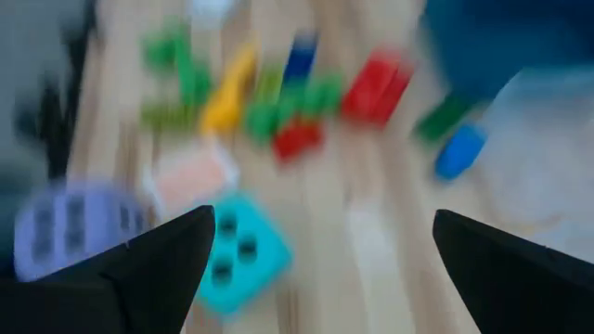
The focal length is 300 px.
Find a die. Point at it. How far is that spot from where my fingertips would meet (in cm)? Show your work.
Where the fingertips would meet: pixel (327, 220), depth ≈ 10.9 cm
Die: pixel (372, 97), depth ≈ 37.2 cm
Ahead = object depth - fingertip depth = 37.2 - 10.9 = 26.3 cm
Right of the fingertips ≈ 8.2 cm
Down from the fingertips ≈ -10.5 cm
Straight-line distance = √(ahead² + right² + down²) = √(26.3² + 8.2² + (-10.5)²) = 29.5 cm
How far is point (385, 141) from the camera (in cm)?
38.3
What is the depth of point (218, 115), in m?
0.361
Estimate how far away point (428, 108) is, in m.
0.406
